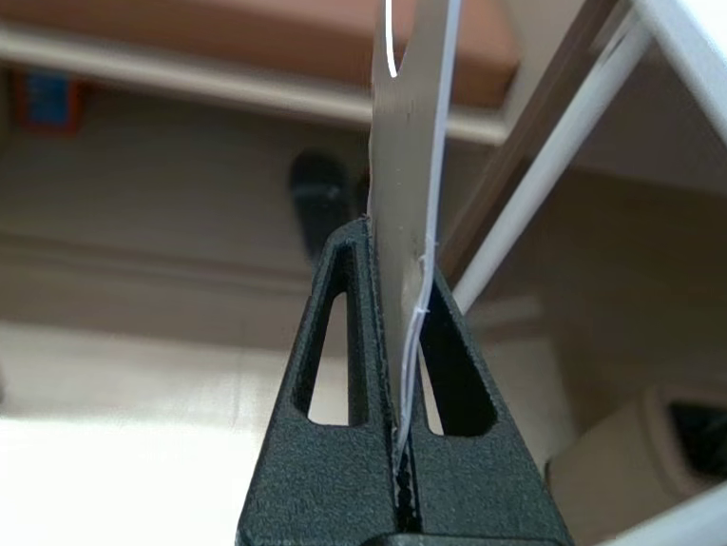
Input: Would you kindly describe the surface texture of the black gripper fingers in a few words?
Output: Fine, grainy and matte
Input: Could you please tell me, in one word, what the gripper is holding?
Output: Sheet
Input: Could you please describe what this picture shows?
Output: A black gripper holds a thin, flat grey-white sheet seen nearly edge-on, above a blurred room with a pale floor, dark footwear, a reddish-brown cushioned seat and a beige container.
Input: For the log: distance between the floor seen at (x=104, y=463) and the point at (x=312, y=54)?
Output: Estimated: 0.66 metres.
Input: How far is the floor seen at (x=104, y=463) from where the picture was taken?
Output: About 0.88 metres.
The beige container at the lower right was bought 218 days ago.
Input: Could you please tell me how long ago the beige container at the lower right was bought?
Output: 218 days ago
